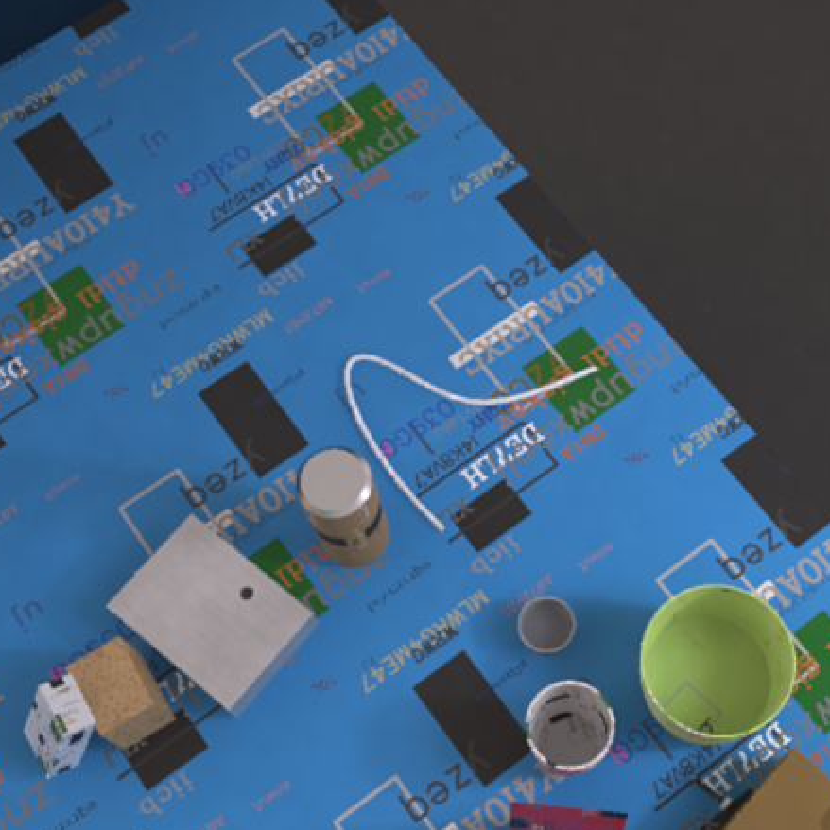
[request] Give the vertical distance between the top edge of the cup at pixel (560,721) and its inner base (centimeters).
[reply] 7.1 cm.
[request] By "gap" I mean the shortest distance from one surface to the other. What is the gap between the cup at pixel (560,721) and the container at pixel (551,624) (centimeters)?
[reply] 3.5 cm.
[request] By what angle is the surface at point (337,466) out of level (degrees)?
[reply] 0°.
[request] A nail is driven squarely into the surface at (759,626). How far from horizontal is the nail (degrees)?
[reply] 6°.
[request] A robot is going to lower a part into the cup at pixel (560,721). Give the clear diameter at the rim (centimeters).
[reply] 5.7 cm.
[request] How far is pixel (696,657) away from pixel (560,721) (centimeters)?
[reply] 11.2 cm.
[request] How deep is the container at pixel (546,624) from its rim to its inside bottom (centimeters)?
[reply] 2.0 cm.
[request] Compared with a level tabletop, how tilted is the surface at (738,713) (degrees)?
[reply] 0°.
